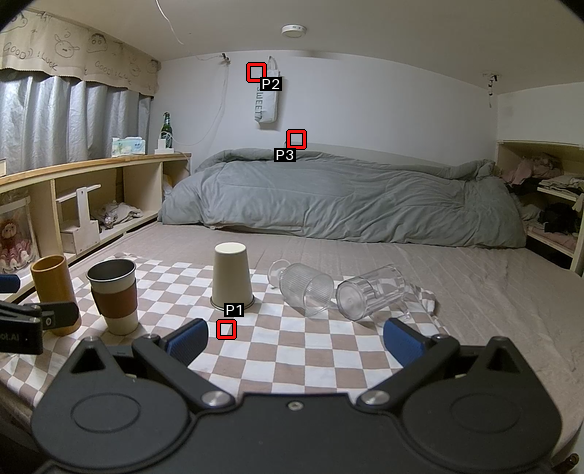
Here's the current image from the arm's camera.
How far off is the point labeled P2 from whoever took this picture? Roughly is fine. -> 1296 mm
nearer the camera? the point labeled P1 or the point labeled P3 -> the point labeled P1
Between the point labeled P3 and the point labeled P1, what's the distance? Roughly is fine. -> 1281 mm
